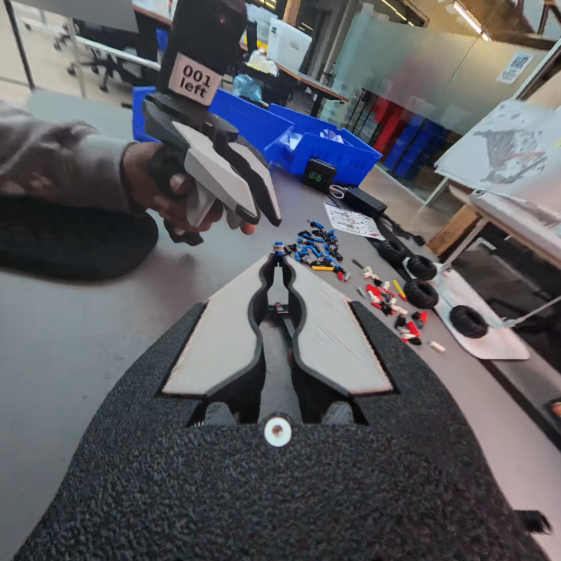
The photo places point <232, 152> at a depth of 189 mm.
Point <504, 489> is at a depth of 225 mm.
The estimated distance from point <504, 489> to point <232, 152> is 396 mm.
